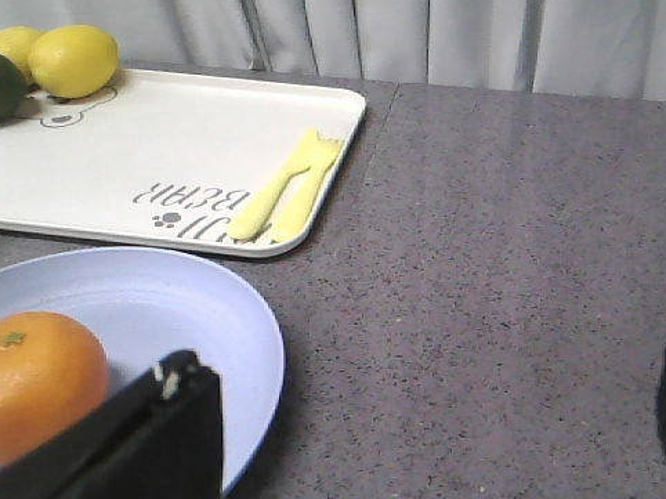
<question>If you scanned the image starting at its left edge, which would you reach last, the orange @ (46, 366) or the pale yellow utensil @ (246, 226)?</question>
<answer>the pale yellow utensil</answer>
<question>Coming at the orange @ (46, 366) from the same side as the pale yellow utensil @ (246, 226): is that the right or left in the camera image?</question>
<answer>right</answer>
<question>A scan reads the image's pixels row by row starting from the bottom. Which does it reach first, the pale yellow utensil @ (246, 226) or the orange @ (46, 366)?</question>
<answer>the orange</answer>
